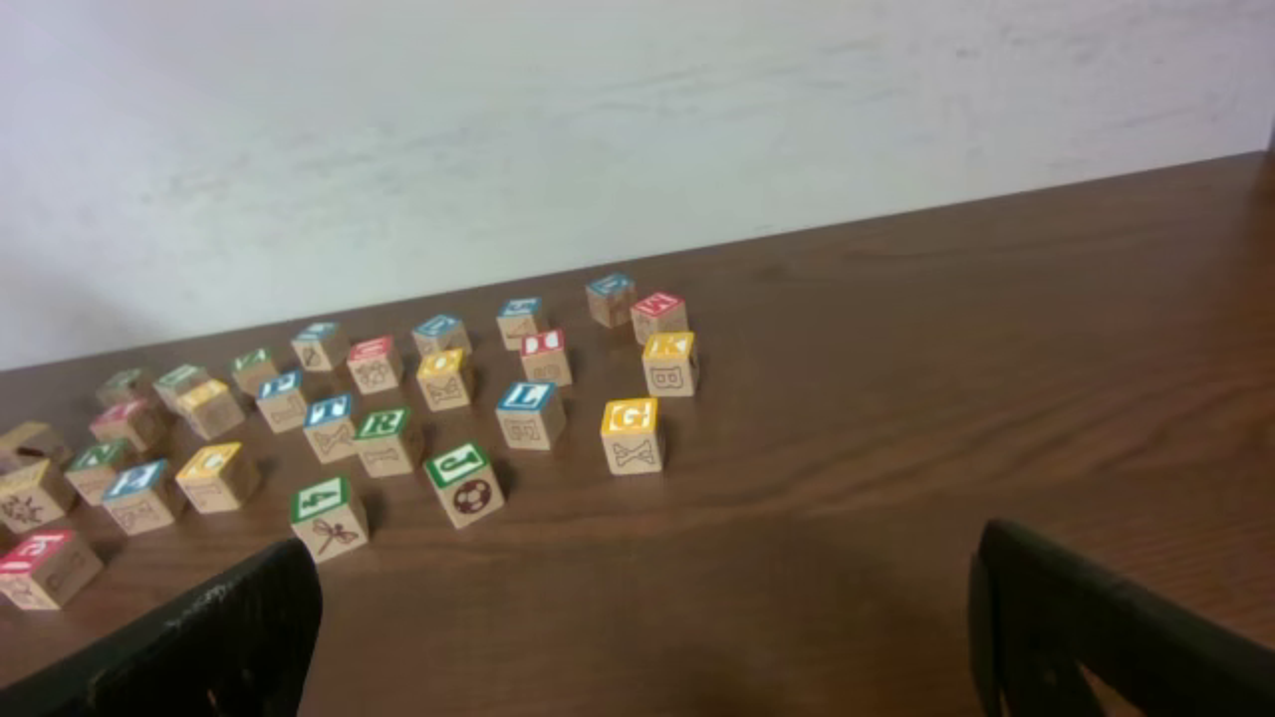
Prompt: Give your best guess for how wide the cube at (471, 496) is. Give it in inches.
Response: 1.2 in

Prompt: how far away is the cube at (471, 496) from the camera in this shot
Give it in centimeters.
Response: 34.7 cm

